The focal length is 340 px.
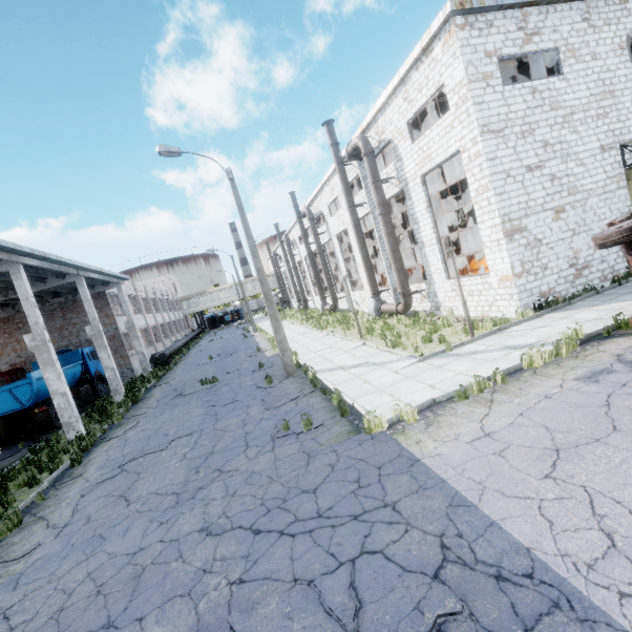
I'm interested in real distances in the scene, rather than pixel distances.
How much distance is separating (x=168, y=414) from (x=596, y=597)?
1416 centimetres

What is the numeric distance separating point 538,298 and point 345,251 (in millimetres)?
18735

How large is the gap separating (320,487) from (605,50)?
1924 centimetres

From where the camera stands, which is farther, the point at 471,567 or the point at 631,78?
the point at 631,78

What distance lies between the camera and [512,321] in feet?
41.6

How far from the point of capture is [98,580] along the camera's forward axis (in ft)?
17.6

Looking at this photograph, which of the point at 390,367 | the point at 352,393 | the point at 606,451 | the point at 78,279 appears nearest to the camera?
the point at 606,451

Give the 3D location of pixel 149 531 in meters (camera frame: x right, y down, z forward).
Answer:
(-3.09, 4.00, 6.23)

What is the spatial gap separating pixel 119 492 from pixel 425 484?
7.32 m

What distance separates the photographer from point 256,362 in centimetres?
1972

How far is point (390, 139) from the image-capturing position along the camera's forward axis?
1733cm

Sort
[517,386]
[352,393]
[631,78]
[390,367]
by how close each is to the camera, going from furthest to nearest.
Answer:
[631,78], [390,367], [352,393], [517,386]

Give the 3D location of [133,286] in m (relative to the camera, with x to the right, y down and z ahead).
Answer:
(-19.13, -3.14, 35.28)

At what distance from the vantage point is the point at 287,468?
701 centimetres

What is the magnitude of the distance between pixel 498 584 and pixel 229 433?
787 cm

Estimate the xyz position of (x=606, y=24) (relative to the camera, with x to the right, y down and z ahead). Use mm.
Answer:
(11531, -11571, 13344)

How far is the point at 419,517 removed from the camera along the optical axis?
4699 millimetres

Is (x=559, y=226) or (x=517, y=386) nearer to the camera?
(x=517, y=386)

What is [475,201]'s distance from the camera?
1323cm

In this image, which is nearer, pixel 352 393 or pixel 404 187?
pixel 352 393

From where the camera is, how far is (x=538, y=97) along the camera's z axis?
12656 millimetres

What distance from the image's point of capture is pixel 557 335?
32.7 feet

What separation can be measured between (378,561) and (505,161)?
44.3ft
